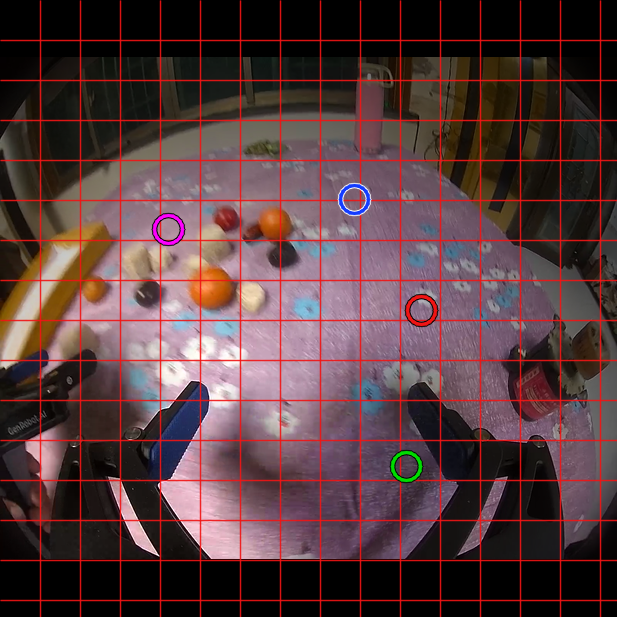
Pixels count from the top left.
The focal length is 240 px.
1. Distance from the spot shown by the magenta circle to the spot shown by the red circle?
approx. 32.1 cm
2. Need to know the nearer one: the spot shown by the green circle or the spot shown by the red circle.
the spot shown by the green circle
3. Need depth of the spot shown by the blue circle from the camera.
approx. 29.7 cm
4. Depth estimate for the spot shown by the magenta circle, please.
approx. 27.2 cm
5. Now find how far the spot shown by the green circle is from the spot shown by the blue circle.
approx. 31.2 cm
